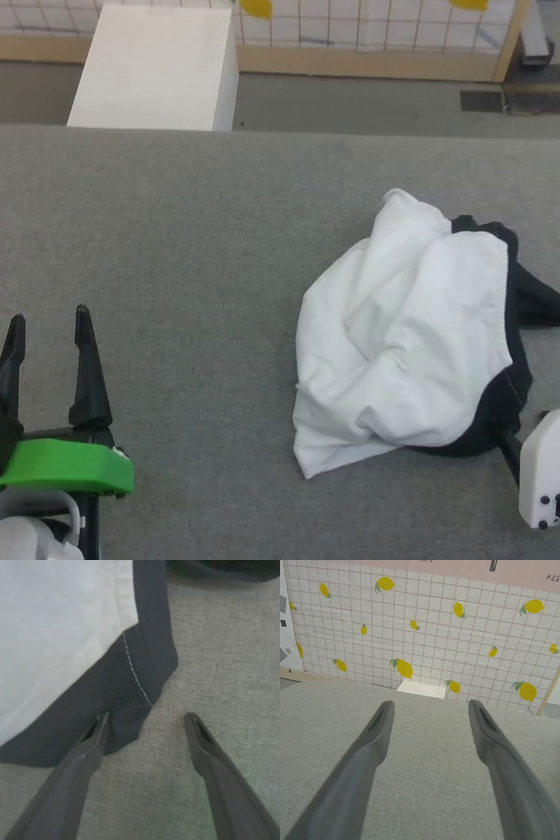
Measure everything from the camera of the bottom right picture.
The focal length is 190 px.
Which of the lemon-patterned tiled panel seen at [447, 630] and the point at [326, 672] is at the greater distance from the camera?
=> The point at [326, 672] is further.
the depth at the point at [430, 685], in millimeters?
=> About 973 millimeters from the camera.
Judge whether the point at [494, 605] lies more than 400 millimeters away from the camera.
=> yes
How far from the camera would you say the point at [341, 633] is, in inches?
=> Roughly 36.5 inches from the viewpoint.
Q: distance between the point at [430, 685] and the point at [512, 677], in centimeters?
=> Close to 38.9 centimeters.
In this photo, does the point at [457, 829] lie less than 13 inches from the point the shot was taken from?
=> yes
